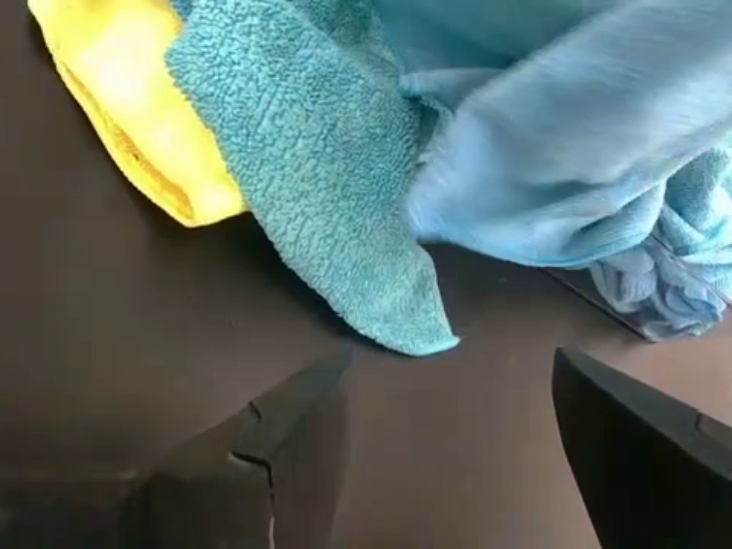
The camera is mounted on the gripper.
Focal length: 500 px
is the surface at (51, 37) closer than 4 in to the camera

No

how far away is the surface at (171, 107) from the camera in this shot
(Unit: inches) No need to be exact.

8 in

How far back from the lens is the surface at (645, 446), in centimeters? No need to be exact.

7 cm

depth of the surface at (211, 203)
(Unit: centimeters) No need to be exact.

20 cm

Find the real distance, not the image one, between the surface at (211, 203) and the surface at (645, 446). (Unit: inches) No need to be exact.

7 in

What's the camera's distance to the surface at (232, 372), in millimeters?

217 mm

